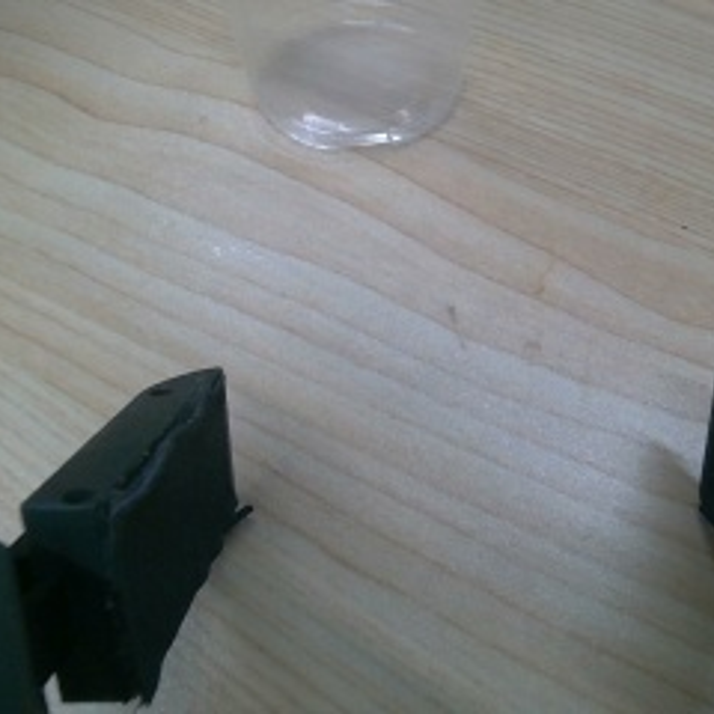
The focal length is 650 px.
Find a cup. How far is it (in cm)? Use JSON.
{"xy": [355, 60], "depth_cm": 15.7}
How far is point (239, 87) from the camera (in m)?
0.152
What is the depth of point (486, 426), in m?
0.109
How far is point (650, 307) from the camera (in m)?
0.121
